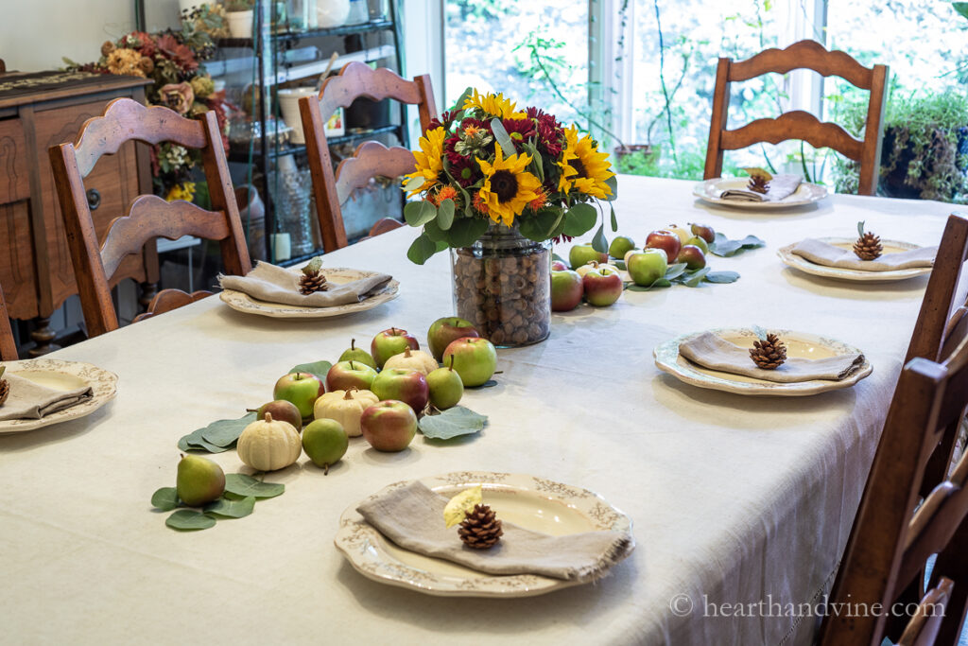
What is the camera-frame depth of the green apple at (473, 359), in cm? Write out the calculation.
Edges: (442, 362), (497, 362)
Actual size across the line of sight ~ 7.1 cm
Size in the image = 497 - 442 = 55 px
Focal length ~ 990 px
Depth = focal length * actual size / size in the image = 990 * 7.1 / 55 = 127.8 cm
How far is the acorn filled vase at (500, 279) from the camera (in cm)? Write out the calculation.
Edges: (499, 226), (499, 347)
Actual size across the line of sight ~ 16.9 cm
Size in the image = 347 - 226 = 121 px
Depth = focal length * actual size / size in the image = 990 * 16.9 / 121 = 138.3 cm
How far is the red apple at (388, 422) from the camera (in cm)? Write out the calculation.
Edges: (360, 425), (417, 425)
Actual size across the line of sight ~ 6.3 cm
Size in the image = 417 - 360 = 57 px
Depth = focal length * actual size / size in the image = 990 * 6.3 / 57 = 109.4 cm
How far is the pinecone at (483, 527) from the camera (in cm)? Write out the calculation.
Edges: (481, 503), (481, 551)
Actual size across the line of sight ~ 4.2 cm
Size in the image = 551 - 503 = 48 px
Depth = focal length * actual size / size in the image = 990 * 4.2 / 48 = 86.6 cm
